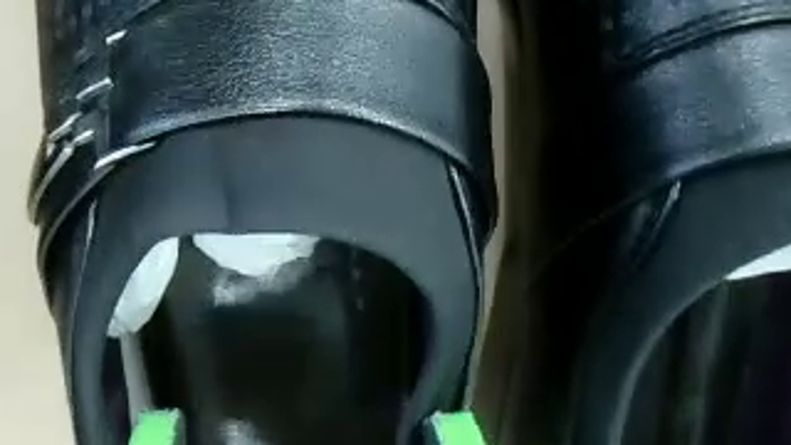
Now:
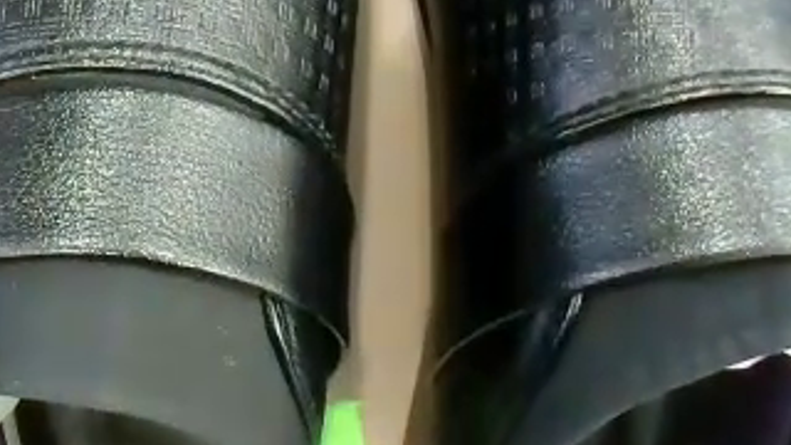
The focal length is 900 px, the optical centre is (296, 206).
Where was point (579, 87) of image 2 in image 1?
[667, 13]
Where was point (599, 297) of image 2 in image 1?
[695, 182]
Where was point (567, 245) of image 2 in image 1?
[665, 140]
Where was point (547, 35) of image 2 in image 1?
out of view
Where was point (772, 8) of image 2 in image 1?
out of view
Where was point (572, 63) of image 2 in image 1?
out of view
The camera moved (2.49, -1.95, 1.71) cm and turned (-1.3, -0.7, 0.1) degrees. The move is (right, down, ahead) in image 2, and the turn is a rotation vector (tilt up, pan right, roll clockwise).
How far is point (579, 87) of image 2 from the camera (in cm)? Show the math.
Same point in image 1: (667, 13)
Lens distortion: too large to triangulate
Depth ≈ 12.7 cm
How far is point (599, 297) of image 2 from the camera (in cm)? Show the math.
Same point in image 1: (695, 182)
Lens distortion: too large to triangulate
Depth ≈ 11.9 cm
